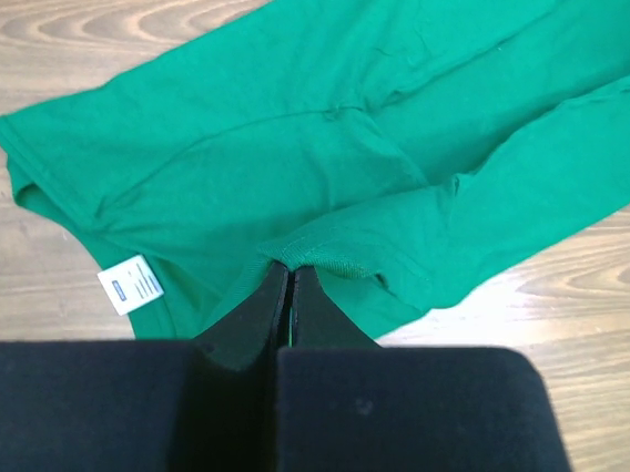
The real-world width of the small white tag is close to 31 mm.
A string stretched from the small white tag at (130, 284) to the green t-shirt at (446, 105) would measure 254 mm.
